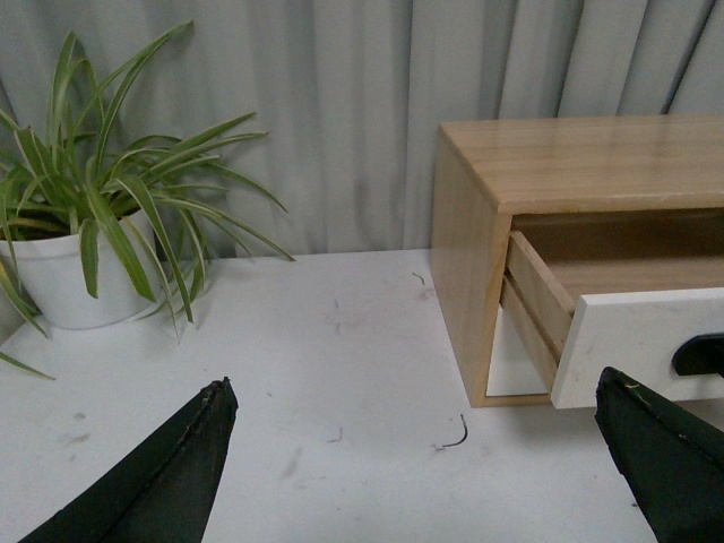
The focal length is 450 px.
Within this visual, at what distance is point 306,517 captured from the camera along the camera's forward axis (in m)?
0.339

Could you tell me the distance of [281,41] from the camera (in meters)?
0.534

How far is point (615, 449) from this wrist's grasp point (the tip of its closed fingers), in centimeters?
4.7

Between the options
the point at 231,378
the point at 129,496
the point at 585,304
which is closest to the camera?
the point at 129,496

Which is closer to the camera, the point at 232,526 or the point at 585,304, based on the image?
the point at 585,304

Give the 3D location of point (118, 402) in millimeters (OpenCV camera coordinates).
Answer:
(-241, 123, 442)

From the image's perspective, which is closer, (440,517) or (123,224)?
(440,517)

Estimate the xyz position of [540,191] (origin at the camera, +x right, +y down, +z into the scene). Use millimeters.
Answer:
(129, -62, 327)

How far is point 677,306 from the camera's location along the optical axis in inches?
9.04

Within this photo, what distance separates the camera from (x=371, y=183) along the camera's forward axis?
2.073 feet

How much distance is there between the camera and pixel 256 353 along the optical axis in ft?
1.640

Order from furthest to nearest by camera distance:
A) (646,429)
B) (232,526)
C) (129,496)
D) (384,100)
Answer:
1. (384,100)
2. (232,526)
3. (646,429)
4. (129,496)

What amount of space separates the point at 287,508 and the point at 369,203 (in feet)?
1.380

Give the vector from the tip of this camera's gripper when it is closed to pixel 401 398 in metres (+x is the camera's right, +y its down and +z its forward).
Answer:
(0.029, 0.096, 0.336)

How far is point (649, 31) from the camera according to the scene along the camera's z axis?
527 millimetres

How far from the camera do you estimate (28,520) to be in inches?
13.47

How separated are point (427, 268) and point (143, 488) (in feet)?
1.944

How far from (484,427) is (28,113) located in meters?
0.628

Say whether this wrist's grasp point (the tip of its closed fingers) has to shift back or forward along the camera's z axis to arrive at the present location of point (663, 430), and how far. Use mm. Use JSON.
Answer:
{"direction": "back", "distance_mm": 21}

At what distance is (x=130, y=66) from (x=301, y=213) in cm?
27.3

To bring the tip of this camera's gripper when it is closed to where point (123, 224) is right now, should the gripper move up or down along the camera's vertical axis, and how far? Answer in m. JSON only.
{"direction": "up", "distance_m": 0.079}

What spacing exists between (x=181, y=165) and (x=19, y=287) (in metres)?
0.228

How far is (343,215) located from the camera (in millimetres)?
655

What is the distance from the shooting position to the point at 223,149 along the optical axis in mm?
586

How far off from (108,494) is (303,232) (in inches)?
24.36

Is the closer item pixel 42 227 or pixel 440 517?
pixel 440 517

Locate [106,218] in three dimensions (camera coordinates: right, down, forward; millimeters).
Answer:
(-260, -60, 456)
